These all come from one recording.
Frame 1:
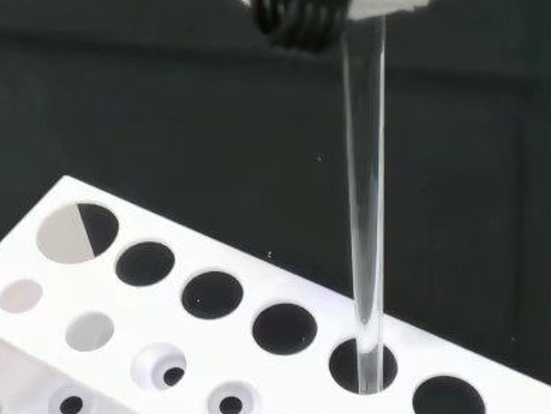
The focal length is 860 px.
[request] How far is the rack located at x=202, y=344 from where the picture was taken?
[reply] 11.2 inches
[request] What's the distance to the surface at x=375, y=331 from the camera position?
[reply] 11.2 inches
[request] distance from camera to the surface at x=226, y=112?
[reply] 19.1 inches
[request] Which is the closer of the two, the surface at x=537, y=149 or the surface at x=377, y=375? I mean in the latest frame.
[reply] the surface at x=377, y=375
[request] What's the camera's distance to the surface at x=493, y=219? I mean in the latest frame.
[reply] 16.9 inches
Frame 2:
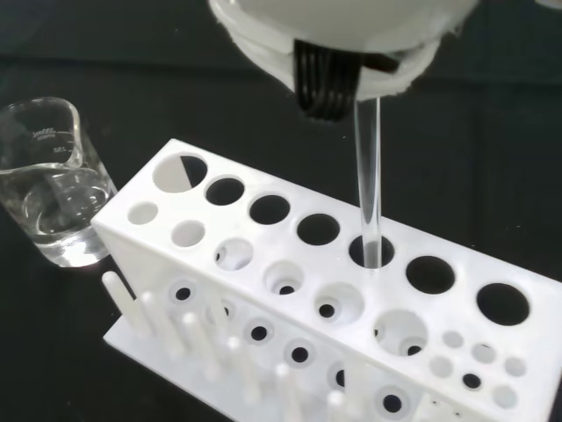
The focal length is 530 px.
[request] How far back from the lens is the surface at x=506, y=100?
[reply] 17.4 inches
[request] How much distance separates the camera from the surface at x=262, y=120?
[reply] 18.0 inches
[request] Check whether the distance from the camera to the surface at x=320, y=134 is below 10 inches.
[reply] nope
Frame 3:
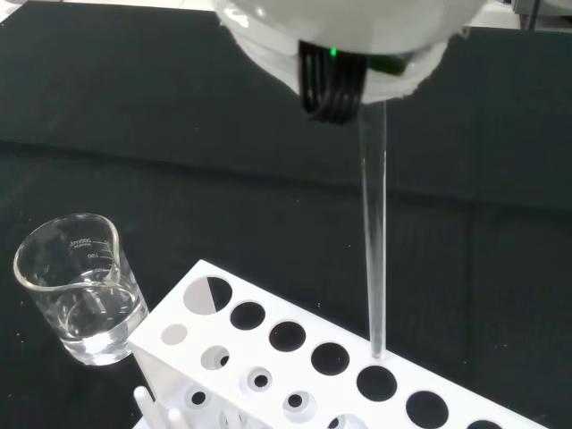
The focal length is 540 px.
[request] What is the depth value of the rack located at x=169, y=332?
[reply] 13.0 inches
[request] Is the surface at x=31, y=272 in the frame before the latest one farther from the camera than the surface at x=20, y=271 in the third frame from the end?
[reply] yep
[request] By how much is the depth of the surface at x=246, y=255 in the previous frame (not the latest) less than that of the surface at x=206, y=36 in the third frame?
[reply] 19.2 inches
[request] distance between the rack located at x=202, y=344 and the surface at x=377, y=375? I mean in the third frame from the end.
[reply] 2.3 inches
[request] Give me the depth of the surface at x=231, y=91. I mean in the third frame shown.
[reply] 26.0 inches
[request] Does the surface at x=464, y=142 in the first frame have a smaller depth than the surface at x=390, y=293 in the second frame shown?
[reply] nope
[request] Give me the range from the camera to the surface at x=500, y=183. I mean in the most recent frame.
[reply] 20.7 inches
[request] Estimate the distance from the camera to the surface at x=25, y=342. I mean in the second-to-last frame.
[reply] 13.5 inches
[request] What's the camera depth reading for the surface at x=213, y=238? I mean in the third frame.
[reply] 19.6 inches
